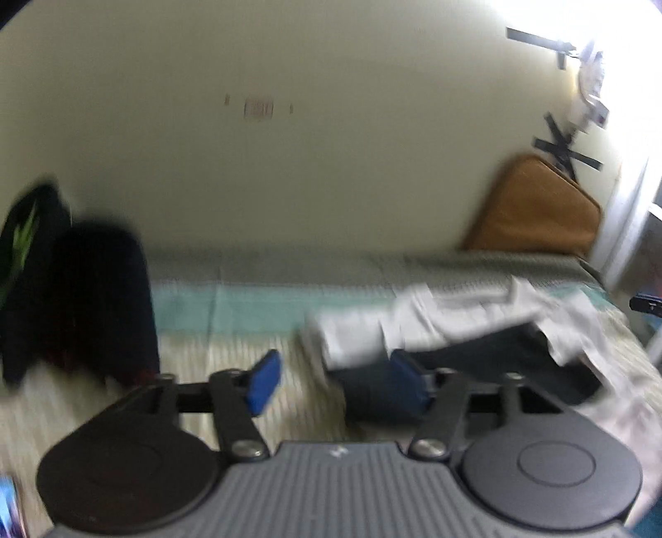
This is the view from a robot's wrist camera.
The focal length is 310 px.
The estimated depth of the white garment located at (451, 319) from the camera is 35.7 cm.
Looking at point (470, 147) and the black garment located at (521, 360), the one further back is point (470, 147).
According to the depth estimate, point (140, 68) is 24.8 cm from the camera.
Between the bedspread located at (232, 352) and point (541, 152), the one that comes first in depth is the bedspread located at (232, 352).
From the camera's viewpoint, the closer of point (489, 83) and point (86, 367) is point (86, 367).
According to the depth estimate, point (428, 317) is 35.1 cm from the camera.
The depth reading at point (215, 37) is 25.0 cm.
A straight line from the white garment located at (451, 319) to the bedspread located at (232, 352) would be 25.4 cm long.
